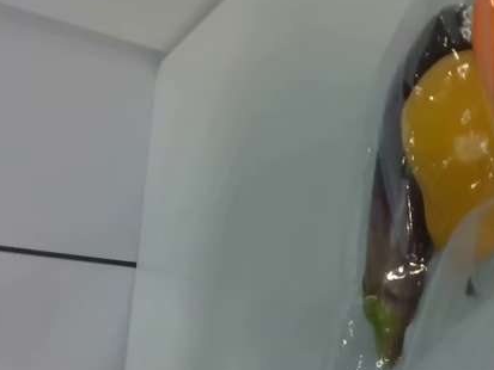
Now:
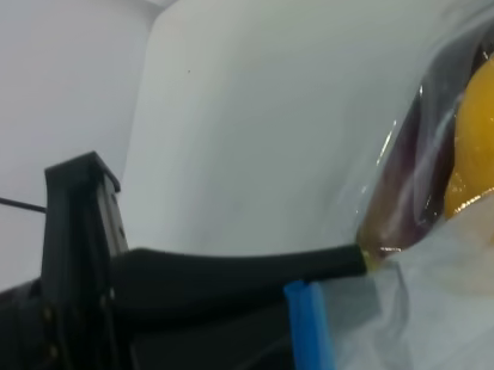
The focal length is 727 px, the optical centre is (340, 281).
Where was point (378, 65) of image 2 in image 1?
[356, 89]
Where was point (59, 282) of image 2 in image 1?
moved
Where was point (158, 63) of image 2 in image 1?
[166, 106]
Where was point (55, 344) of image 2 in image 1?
moved
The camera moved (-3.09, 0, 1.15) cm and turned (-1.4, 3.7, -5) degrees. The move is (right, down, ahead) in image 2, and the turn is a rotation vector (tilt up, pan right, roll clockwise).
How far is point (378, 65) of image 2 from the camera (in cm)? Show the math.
Match in image 1: (356, 89)
Lens distortion: small
Corrected for the turn = (356, 89) rotated by (1.4, -3.7, 5) degrees = (327, 70)
Disparity in x = 327 - 378 = -51 px
Pixels from centre = 327 - 340 = -13 px
Depth = (focal length × move right - pixels from centre × move ahead) / disparity = (727 × (-3.09) - (-13) × 1.15) / (-51) = (-2246.43 - (-14.95)) / (-51) = -2231.48 / (-51) = 43.8 cm
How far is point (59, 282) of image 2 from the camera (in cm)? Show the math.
Match in image 1: it moved, so can't triangulate
Estimated depth ≈ 16.1 cm
